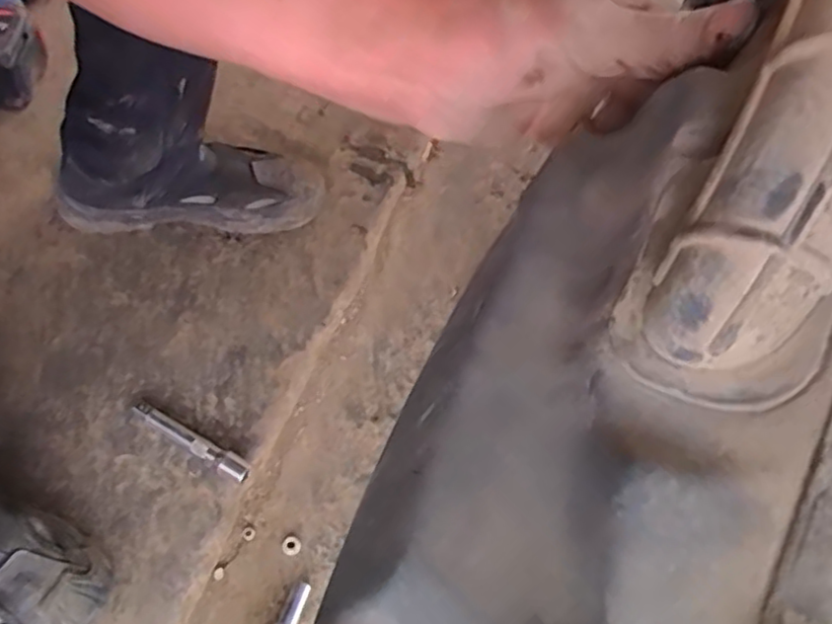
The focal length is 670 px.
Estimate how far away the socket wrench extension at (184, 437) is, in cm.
60.4
